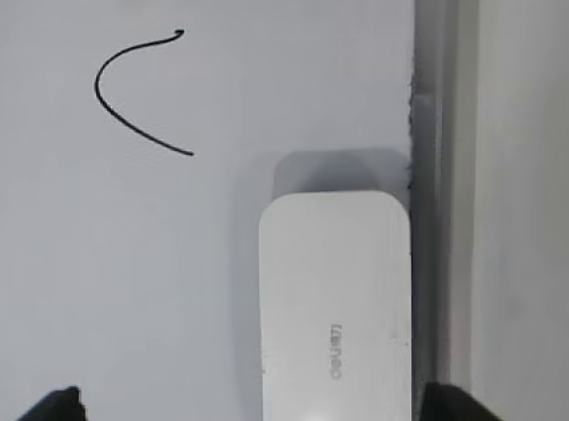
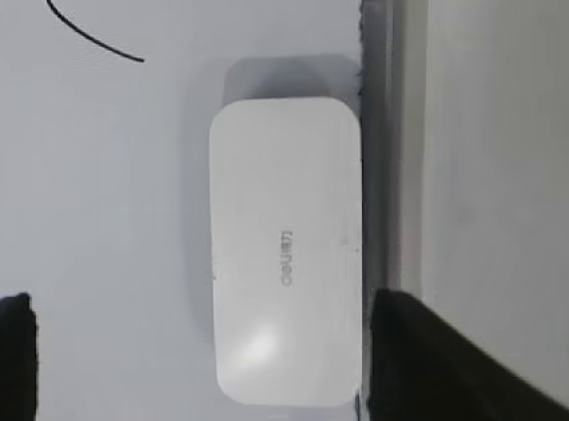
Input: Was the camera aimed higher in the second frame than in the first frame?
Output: No.
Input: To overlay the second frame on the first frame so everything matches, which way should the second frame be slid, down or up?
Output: Down.
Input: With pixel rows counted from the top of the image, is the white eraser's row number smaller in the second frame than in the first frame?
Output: Yes.
